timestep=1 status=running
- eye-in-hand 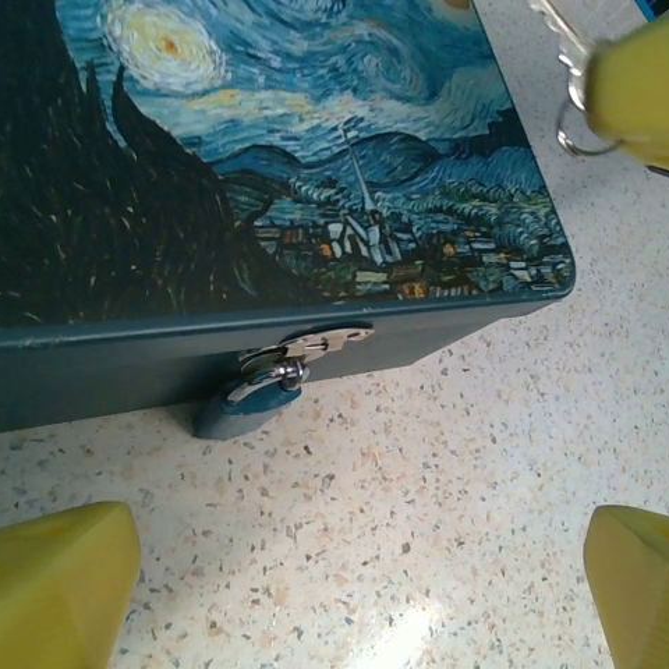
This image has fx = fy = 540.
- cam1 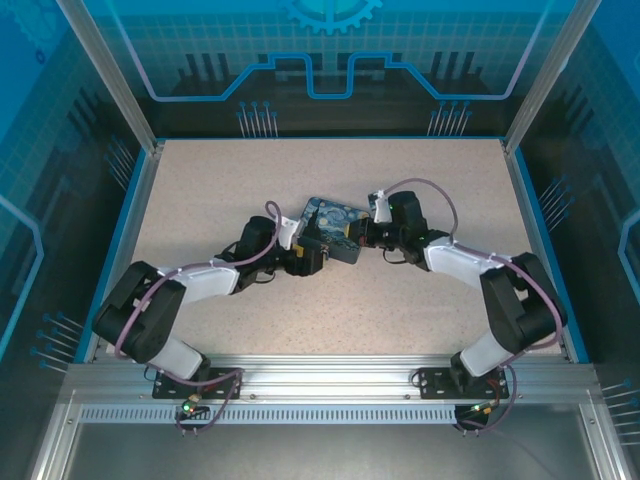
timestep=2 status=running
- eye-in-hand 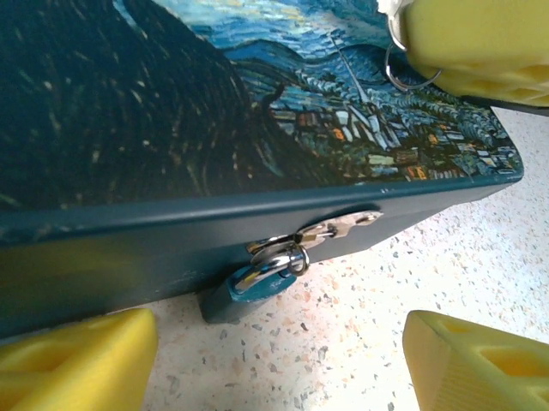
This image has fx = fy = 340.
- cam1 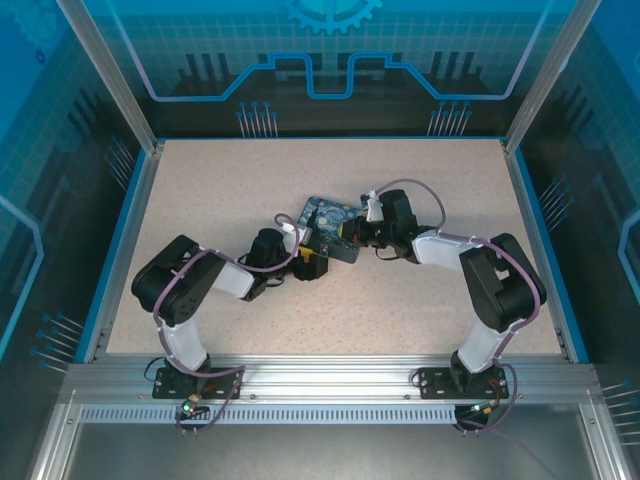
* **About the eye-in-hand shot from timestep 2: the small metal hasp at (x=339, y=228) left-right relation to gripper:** right
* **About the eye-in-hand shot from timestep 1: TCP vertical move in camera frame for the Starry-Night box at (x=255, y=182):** up
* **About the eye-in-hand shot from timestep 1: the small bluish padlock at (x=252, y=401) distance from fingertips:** 2 inches
